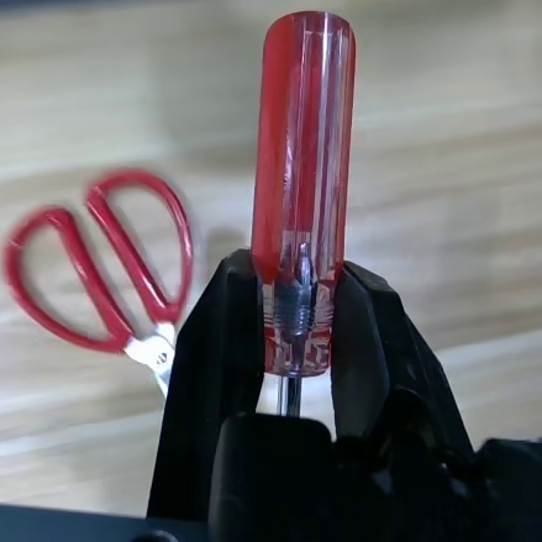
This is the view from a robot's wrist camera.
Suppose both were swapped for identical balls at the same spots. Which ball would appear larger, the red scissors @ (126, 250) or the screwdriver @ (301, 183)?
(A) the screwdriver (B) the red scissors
A
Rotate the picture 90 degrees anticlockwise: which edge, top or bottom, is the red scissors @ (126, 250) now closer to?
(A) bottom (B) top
A
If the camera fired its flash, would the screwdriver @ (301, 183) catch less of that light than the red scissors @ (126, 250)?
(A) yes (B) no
B
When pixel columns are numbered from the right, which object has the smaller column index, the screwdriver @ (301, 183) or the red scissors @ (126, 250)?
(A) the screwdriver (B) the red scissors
A
